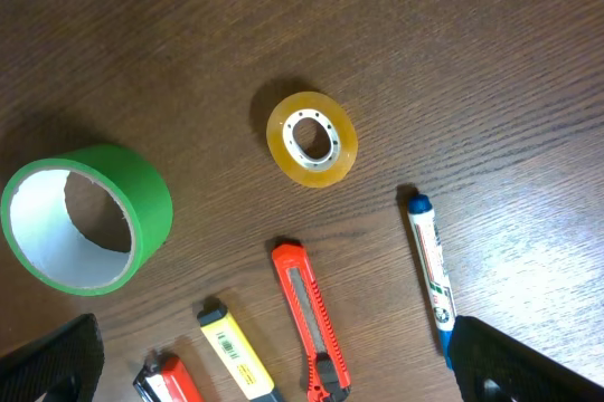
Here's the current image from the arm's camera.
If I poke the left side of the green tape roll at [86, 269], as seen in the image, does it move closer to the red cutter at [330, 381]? Yes.
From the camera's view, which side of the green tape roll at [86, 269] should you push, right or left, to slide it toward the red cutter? Left.
